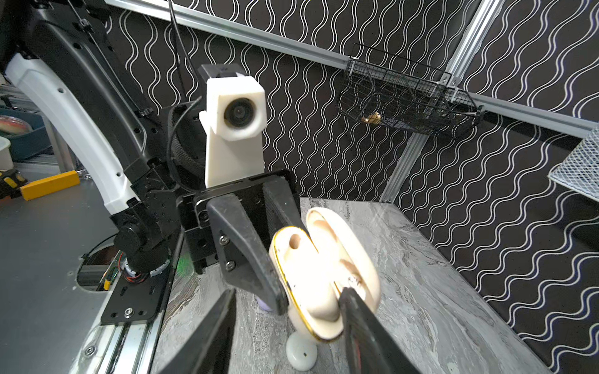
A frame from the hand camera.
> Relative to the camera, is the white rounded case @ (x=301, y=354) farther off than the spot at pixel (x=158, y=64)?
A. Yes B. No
B
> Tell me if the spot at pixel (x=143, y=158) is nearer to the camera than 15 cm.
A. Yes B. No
B
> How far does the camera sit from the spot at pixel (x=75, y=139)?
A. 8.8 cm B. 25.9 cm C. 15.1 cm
B
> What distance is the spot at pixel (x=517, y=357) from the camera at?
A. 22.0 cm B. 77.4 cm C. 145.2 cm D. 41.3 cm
D
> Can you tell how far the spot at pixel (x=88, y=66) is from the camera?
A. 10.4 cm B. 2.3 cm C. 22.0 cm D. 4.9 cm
C
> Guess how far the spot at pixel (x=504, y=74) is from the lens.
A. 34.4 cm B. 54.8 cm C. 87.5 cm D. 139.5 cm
B
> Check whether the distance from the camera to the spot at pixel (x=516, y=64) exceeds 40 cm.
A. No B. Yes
B
